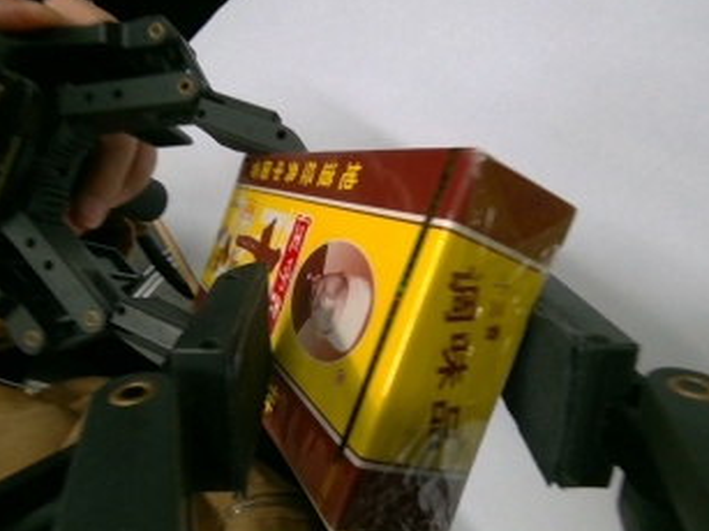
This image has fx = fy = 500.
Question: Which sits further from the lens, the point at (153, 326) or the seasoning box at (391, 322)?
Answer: the point at (153, 326)

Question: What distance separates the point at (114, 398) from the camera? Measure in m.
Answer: 0.063 meters

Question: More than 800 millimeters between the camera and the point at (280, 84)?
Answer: no

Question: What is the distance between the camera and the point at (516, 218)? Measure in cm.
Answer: 7.3 centimeters

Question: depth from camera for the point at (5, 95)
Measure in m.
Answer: 0.159 meters

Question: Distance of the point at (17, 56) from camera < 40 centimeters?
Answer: yes

